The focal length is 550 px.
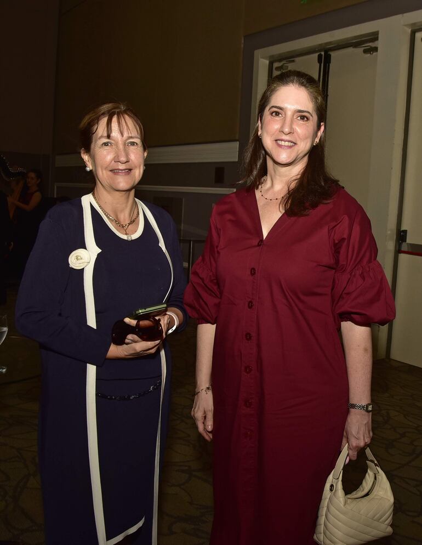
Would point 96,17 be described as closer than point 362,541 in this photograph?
No

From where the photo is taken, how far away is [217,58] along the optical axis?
6195mm

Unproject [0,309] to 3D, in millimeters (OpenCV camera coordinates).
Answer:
(-2275, 400, 6000)

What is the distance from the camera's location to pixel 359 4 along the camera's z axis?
4.66m

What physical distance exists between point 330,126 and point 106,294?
13.6 ft

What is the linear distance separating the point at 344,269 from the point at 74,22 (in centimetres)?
917

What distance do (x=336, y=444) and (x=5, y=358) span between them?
1.64 m

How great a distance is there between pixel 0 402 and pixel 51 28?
8.23 m

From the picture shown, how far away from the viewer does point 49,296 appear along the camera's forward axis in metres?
1.49

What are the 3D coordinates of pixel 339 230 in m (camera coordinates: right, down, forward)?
(0.36, -0.12, 1.54)

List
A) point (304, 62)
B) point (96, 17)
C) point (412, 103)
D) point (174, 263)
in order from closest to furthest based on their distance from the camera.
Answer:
point (174, 263), point (412, 103), point (304, 62), point (96, 17)

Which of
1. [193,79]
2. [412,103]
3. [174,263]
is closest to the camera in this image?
[174,263]

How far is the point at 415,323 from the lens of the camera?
15.4ft

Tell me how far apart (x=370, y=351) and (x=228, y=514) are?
2.13 ft

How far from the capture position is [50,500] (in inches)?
61.1

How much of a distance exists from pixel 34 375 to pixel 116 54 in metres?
6.74

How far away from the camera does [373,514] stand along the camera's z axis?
146 cm

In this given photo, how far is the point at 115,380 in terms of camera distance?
1576mm

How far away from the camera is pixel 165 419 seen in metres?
1.75

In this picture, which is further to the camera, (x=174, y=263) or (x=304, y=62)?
(x=304, y=62)

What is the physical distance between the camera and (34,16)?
9805 millimetres

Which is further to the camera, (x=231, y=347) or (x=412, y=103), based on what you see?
(x=412, y=103)

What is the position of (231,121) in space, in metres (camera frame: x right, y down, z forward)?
(0.22, -1.64, 6.06)
